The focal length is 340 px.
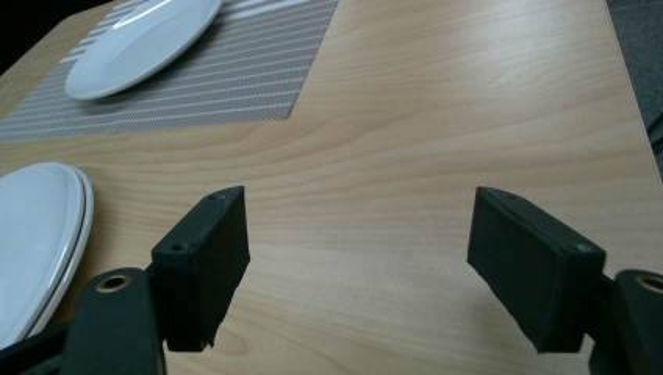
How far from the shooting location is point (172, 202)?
0.717 feet

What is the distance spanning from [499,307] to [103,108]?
38.4 centimetres

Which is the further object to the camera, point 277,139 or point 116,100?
point 116,100

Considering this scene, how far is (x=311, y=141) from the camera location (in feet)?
0.666

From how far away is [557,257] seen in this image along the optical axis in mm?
65

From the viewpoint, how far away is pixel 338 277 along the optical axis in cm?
14.9

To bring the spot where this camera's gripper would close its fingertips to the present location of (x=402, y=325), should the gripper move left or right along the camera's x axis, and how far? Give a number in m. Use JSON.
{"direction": "right", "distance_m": 0.018}

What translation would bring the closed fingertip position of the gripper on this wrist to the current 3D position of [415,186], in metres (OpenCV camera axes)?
(0.031, -0.007, 0.048)

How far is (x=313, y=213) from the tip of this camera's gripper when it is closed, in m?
0.064

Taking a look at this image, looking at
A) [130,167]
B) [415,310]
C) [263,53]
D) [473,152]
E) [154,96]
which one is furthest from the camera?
[154,96]

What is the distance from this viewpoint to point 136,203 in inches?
9.08

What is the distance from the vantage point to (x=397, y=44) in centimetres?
22.6

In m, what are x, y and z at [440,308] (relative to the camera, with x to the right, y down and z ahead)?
(0.041, 0.046, 0.127)

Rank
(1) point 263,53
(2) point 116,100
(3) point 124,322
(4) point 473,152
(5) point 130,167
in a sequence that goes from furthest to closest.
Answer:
(2) point 116,100, (1) point 263,53, (5) point 130,167, (4) point 473,152, (3) point 124,322

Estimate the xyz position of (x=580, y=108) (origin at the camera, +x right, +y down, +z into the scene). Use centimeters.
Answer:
(11.3, -3.6, 15.2)

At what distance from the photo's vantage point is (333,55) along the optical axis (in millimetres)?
246

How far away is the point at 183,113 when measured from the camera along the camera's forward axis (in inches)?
10.93

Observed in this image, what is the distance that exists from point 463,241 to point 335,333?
6.4 cm

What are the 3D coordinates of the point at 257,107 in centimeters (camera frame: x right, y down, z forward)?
(-5.3, -5.7, 24.4)

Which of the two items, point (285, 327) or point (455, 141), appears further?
point (455, 141)

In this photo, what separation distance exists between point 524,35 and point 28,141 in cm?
46.9

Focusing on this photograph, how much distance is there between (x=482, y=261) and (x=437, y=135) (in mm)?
94

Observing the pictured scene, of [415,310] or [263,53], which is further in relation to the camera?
[263,53]

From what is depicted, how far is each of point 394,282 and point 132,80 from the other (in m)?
0.302

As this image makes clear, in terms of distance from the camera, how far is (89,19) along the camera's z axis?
1.893ft

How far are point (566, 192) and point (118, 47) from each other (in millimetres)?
480

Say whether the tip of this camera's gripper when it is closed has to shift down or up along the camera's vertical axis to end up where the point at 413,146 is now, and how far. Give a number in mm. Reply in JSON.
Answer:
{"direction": "up", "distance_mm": 28}
